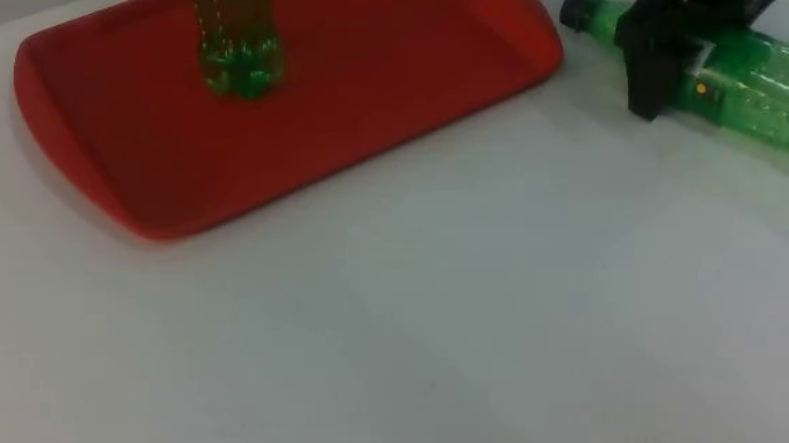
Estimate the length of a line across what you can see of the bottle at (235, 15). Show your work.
True size ≈ 5.2 cm
Edges: (197, 21), (273, 11)
Apparent size = √((273 - 197)² + (21 - 11)²) = 77 px
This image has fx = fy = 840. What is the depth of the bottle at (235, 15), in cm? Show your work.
Depth = focal length · true size / apparent size = 840 · 5.2 / 77 = 56.7 cm
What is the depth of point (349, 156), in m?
0.569
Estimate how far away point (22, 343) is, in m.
0.480
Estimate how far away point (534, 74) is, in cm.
62.2
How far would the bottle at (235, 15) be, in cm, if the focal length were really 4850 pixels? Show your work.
Depth = focal length · true size / apparent size = 4850 · 5.2 / 77 = 327.5 cm
